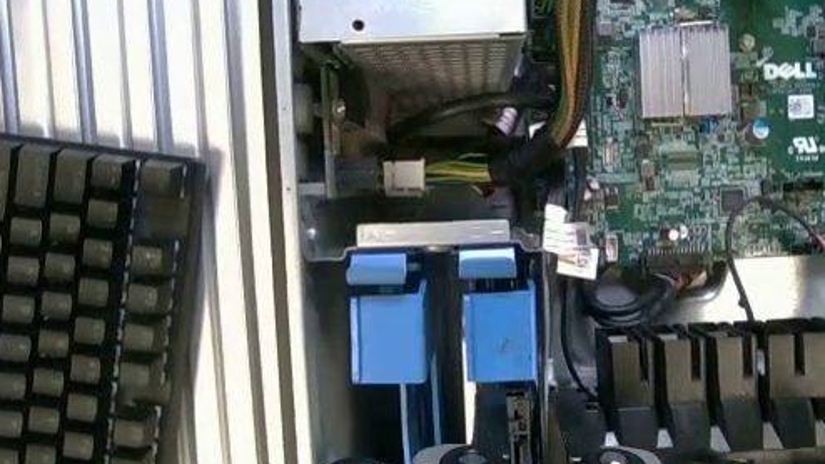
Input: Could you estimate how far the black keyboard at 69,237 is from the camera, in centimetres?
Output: The depth is 31.6 centimetres.
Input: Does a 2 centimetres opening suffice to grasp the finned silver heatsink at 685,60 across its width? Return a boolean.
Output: false
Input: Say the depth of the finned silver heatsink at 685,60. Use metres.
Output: About 0.318 metres from the camera.
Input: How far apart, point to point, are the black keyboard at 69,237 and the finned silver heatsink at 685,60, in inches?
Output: approx 12.2 inches
